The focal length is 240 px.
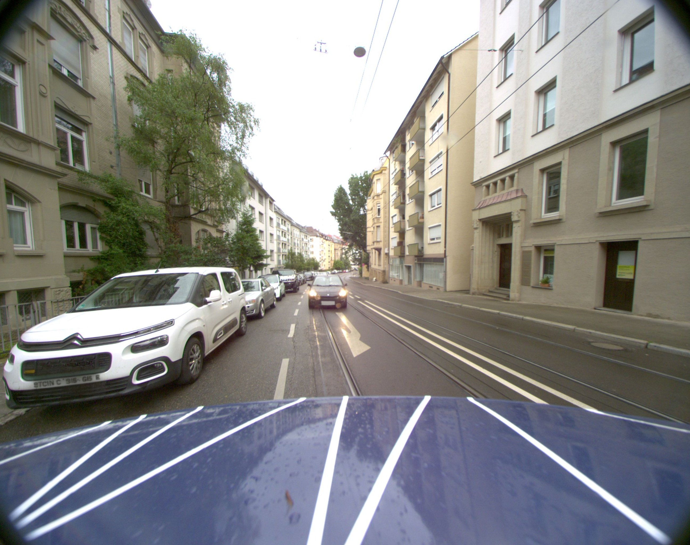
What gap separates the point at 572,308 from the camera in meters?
8.79

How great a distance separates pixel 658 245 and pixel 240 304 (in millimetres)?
11402

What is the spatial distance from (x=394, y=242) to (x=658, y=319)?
78.0 feet

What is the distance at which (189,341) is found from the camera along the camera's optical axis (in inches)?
139

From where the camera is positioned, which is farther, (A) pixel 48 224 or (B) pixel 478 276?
(B) pixel 478 276

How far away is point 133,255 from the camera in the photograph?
12.3 metres

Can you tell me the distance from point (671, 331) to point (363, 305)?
373 inches

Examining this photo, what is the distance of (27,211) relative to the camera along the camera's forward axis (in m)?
7.12

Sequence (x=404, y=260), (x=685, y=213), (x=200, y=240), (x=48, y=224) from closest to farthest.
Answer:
(x=685, y=213) → (x=48, y=224) → (x=200, y=240) → (x=404, y=260)

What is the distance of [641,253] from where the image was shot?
695cm

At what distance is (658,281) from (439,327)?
5.96m

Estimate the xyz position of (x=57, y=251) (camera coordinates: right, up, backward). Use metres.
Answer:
(-9.20, 0.75, -7.73)

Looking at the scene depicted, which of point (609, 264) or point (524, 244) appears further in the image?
point (524, 244)

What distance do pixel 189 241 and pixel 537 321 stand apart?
1873 cm

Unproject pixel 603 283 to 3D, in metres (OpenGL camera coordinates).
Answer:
(8.57, -0.26, -8.07)

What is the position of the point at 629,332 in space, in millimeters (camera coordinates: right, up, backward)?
(7004, -1415, -6000)

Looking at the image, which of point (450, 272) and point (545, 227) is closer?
point (545, 227)

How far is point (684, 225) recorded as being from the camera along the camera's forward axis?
20.4 ft

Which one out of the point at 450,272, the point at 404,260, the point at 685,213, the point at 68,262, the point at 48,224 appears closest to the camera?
the point at 685,213

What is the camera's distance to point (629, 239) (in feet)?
23.6

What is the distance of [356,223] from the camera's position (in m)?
53.5

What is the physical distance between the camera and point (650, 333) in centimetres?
586

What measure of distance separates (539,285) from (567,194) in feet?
12.0
